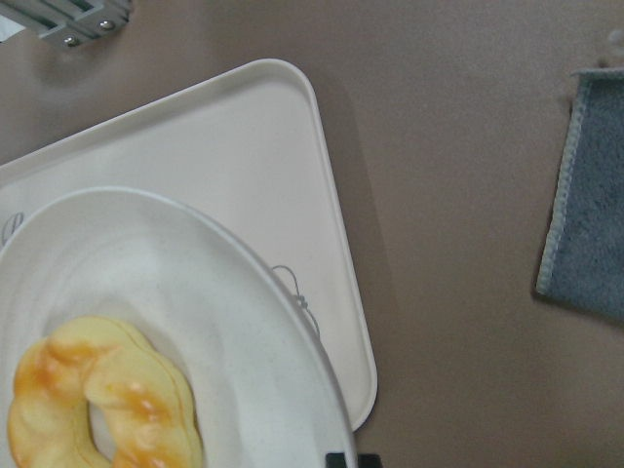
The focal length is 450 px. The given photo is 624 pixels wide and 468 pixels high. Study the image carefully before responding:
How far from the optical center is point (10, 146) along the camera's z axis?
1.200 feet

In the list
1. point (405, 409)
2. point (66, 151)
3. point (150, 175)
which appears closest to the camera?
point (405, 409)

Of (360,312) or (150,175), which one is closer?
(360,312)

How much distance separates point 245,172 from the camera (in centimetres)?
28.8

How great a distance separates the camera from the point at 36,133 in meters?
0.356

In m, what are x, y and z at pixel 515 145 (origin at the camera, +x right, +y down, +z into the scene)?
(0.105, -0.045, 0.235)

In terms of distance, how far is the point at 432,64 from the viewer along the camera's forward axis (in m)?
0.252

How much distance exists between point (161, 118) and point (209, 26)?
70 millimetres

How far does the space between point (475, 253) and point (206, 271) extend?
141 millimetres

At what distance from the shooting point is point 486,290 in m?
0.237

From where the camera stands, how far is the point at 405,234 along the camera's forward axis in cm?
25.4

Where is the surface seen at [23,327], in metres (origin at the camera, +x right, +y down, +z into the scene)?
(-0.148, 0.048, 0.230)

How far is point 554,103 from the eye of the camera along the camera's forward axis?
0.230 metres

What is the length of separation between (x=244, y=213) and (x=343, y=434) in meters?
0.164

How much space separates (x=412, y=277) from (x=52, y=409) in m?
0.189

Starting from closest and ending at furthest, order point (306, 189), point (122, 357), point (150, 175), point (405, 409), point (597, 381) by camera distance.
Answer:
point (122, 357)
point (597, 381)
point (405, 409)
point (306, 189)
point (150, 175)

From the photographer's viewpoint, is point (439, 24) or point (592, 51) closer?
point (592, 51)

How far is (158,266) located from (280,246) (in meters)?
0.092

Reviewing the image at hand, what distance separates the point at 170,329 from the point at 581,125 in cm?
22.0

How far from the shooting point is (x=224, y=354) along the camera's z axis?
19.3 cm

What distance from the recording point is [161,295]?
0.203m

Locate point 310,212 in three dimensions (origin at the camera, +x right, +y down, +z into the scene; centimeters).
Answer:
(-0.2, -1.2, 27.1)
